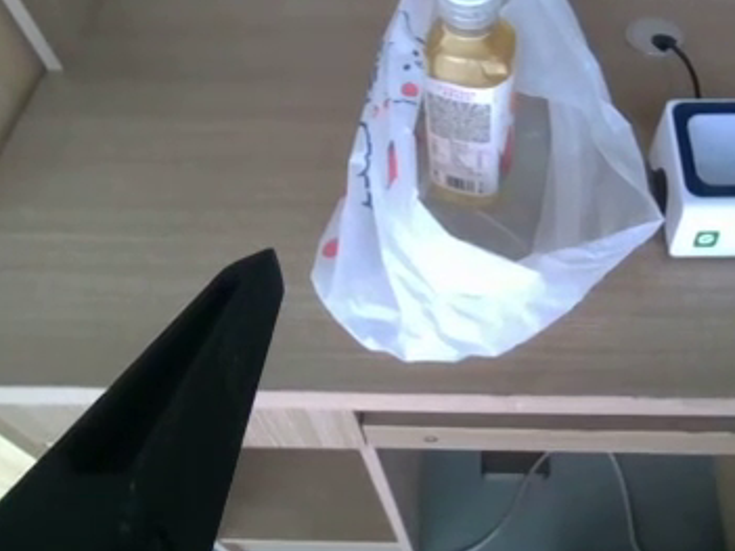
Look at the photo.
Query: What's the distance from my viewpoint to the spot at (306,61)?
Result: Roughly 0.697 meters
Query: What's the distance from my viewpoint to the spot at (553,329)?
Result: Roughly 0.491 meters
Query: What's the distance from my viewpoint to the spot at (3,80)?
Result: Roughly 0.681 meters
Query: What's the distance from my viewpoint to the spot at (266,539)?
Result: Roughly 1.040 meters
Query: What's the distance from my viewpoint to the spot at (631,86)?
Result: Roughly 0.632 meters
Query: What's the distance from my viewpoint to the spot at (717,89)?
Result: Roughly 0.621 meters
